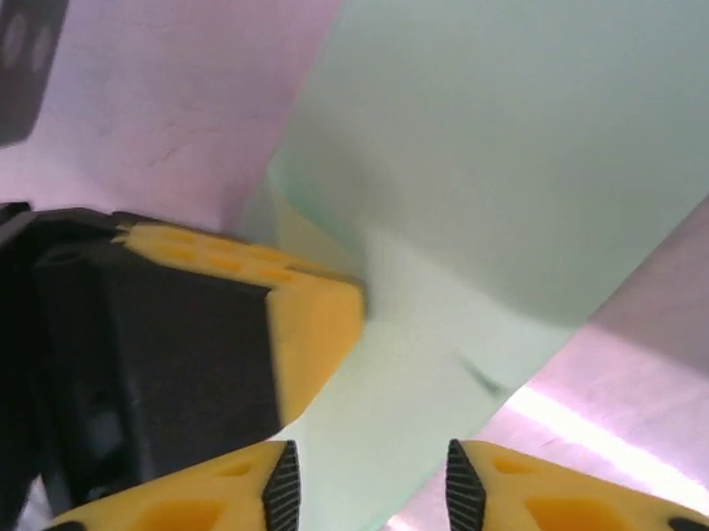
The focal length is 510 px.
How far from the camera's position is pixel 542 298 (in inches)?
4.86

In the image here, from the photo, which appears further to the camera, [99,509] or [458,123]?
[458,123]

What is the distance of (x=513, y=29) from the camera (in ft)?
0.38

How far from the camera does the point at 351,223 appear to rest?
5.83 inches

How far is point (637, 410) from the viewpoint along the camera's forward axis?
0.382ft

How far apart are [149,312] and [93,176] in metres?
0.13

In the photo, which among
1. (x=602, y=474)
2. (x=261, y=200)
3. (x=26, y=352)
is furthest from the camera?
(x=261, y=200)

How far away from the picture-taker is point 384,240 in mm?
143

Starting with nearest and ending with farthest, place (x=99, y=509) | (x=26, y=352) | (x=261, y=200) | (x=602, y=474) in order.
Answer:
1. (x=99, y=509)
2. (x=26, y=352)
3. (x=602, y=474)
4. (x=261, y=200)

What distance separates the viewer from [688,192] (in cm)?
10.3

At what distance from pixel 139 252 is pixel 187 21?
0.309 ft

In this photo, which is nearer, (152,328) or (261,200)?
(152,328)

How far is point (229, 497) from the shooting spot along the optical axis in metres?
0.07

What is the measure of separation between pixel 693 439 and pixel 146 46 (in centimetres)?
19.8

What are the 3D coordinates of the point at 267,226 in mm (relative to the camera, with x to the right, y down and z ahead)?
(-28, -13, 165)

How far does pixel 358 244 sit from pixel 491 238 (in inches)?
1.55

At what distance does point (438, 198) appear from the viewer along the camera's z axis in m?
0.13

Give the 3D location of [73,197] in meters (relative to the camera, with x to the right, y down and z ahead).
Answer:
(-0.119, -0.029, 0.219)

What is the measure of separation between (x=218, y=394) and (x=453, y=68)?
0.308ft

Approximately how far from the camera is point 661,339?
0.11m

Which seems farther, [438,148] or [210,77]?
[210,77]

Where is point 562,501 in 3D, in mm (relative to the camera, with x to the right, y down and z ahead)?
(28, 32, 67)

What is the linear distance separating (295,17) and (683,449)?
147 mm
